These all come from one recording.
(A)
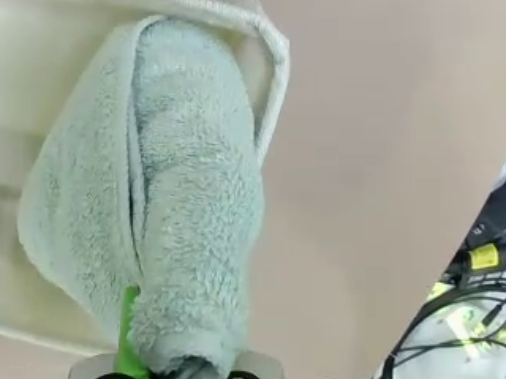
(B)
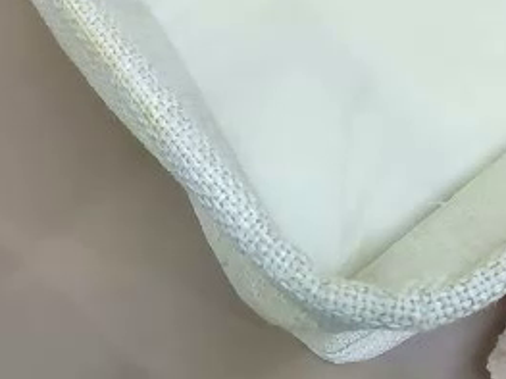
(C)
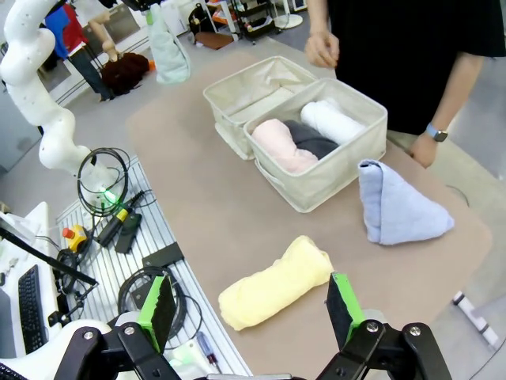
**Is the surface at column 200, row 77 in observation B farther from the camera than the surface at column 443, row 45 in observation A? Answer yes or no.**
No

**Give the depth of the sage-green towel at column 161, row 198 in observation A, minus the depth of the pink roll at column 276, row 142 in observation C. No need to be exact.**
-49 cm

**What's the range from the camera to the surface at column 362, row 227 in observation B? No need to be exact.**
About 24 cm

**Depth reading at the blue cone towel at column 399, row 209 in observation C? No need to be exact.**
About 48 cm

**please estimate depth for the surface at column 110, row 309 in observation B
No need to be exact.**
About 25 cm

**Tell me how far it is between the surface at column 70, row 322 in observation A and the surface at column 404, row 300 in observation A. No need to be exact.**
About 34 cm

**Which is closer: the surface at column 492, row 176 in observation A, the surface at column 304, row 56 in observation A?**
The surface at column 304, row 56 in observation A

